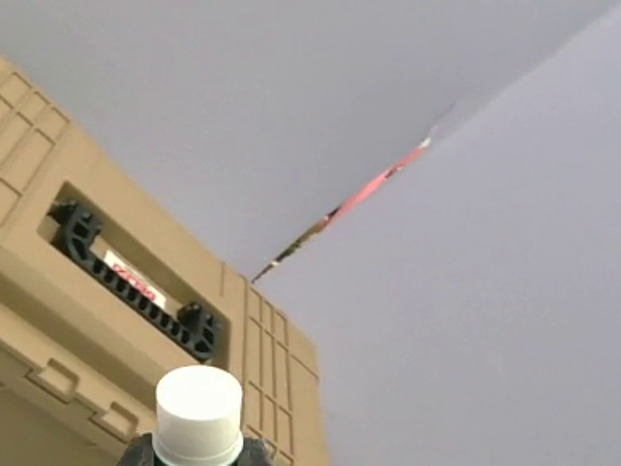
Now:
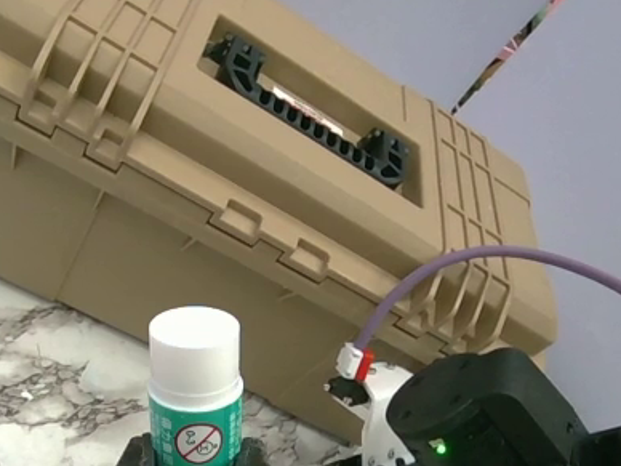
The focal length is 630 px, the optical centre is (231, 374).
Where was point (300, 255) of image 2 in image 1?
[111, 416]
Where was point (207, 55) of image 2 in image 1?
[49, 214]
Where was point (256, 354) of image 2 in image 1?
out of view
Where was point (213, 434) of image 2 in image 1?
moved
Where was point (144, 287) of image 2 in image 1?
out of view
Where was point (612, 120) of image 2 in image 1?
[389, 306]
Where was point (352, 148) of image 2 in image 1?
[172, 321]
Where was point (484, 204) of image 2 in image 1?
[280, 380]
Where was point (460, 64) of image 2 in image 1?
[275, 233]
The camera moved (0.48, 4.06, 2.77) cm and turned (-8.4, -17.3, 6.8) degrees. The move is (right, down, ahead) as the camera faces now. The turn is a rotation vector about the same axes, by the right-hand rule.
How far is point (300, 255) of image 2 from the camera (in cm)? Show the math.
In image 1: (111, 416)
Lens distortion: small
With the camera's turn undone = (111, 416) rotated by (8.4, 17.3, -6.8) degrees = (303, 325)
Disparity in y = 325 − 255 = 70 px
Pixels from centre = 325 − 374 = -49 px
Depth = (focal length × move down − pixels from centre × move ahead) / disparity = (630 × 4.06 − (-49) × 2.77) / 70 = (2557.8 − (-135.73)) / 70 = 2693.53 / 70 = 38.5 cm
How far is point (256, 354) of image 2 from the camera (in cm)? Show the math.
In image 1: out of view, so can't triangulate
Estimated depth ≈ 49.3 cm
